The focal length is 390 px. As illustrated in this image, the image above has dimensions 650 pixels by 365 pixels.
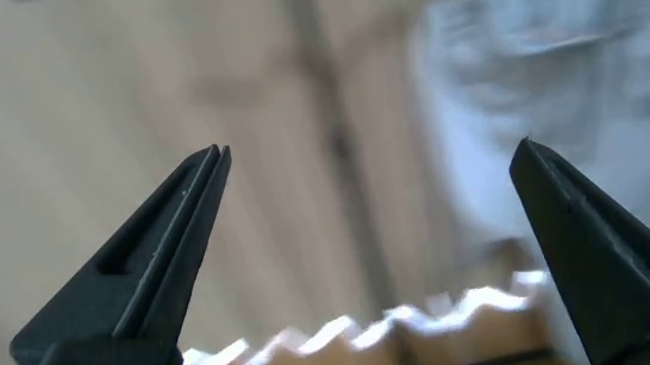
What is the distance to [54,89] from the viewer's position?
83.0 cm

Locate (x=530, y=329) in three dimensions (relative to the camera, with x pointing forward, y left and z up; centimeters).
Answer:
(111.7, -60.3, -43.5)

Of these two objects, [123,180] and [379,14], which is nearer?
[379,14]

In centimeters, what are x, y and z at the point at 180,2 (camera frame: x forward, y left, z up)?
(72.7, 27.1, 33.8)

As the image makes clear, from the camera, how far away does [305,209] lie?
3.302ft

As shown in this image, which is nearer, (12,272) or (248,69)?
(248,69)

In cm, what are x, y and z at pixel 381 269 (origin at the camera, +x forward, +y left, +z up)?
(111.5, -16.2, -25.1)

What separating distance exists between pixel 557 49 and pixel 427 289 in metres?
0.86

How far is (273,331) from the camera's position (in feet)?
4.23

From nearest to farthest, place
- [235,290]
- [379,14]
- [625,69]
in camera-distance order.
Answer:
[625,69] < [379,14] < [235,290]

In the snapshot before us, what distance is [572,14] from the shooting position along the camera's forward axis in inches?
17.35

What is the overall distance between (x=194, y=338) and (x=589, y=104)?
128.7cm

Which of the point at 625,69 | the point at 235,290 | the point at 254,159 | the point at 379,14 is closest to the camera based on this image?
the point at 625,69

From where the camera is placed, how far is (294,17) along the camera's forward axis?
737mm

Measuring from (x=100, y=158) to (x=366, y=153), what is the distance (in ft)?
2.04

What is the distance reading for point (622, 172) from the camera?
0.47m

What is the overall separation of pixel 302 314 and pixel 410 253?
409mm

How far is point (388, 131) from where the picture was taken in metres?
0.88

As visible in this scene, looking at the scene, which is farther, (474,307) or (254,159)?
(474,307)

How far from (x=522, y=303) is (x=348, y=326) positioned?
548 mm

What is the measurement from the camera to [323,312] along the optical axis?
4.081 feet

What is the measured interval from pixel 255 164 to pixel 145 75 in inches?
11.76

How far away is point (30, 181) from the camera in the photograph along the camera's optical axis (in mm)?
954
